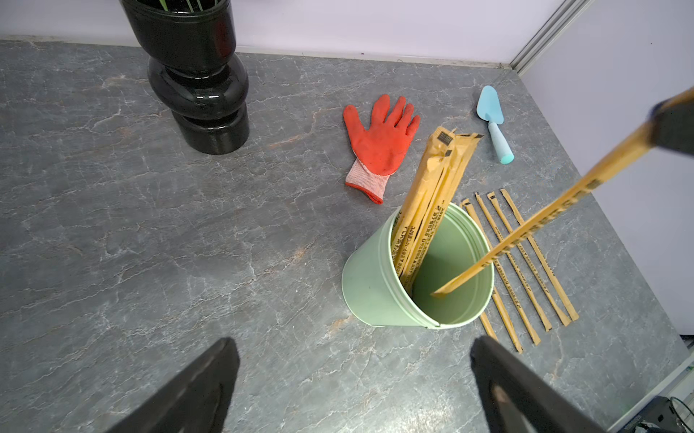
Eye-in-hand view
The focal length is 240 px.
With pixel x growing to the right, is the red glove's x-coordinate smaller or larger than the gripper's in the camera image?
larger
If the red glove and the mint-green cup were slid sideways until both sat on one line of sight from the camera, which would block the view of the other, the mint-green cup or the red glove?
the mint-green cup
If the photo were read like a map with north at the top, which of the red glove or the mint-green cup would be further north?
the red glove
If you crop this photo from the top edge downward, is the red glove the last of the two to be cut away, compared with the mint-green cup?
no
